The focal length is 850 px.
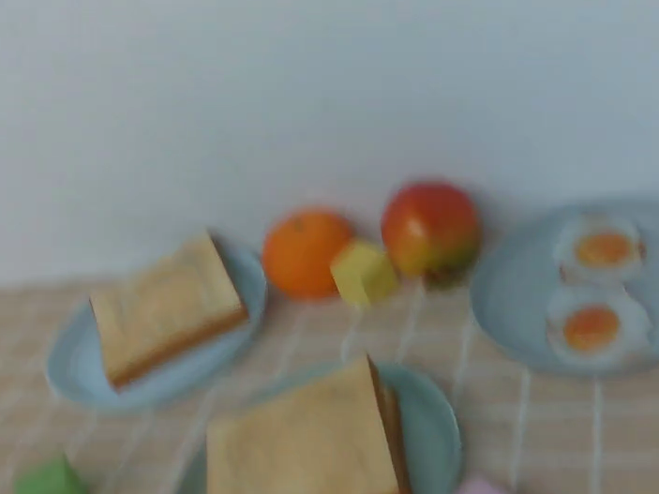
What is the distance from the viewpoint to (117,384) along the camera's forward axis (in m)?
0.683

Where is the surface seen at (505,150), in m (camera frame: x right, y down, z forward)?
(0.135, -0.075, 0.648)

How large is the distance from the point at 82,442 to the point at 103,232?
23.0 centimetres

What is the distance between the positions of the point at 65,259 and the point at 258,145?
0.257m

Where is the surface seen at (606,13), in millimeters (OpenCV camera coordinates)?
(186, -158, 562)

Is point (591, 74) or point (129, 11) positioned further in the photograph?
point (129, 11)

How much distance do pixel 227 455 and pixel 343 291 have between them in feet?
0.626

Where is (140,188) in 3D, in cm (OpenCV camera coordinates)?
(-16.3, -5.0, 77.7)

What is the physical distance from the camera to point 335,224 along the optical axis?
0.686m

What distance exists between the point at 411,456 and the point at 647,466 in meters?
0.144

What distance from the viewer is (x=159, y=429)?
2.087 feet

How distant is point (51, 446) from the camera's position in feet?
2.180

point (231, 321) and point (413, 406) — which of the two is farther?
point (231, 321)

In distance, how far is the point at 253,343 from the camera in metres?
0.681

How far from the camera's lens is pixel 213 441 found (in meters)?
0.541

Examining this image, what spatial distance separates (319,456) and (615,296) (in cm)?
22.9

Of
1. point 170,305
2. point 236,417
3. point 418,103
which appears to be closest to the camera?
point 236,417

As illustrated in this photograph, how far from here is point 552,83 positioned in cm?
60.4

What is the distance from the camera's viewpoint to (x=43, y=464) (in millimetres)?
651

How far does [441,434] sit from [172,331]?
261mm

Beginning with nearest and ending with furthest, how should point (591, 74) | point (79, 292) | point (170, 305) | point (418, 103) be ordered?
1. point (591, 74)
2. point (418, 103)
3. point (170, 305)
4. point (79, 292)

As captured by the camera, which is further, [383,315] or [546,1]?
[383,315]

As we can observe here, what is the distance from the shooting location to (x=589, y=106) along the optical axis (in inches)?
23.83
